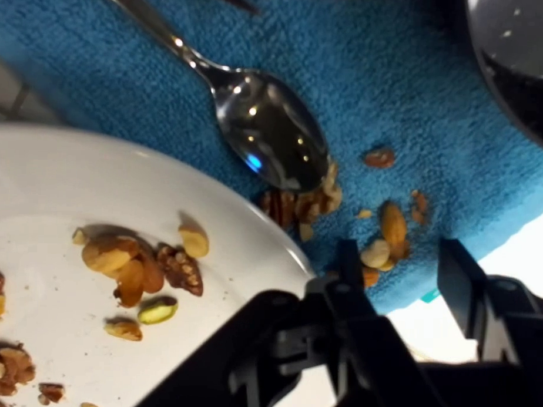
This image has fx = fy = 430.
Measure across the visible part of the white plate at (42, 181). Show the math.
Actual span: about 11.8 cm
Opposite edges: (3, 273), (310, 273)
Span in the image = 310 - 3 = 307 px
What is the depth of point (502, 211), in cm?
17.4
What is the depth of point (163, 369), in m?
0.198
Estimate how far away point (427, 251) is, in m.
0.177
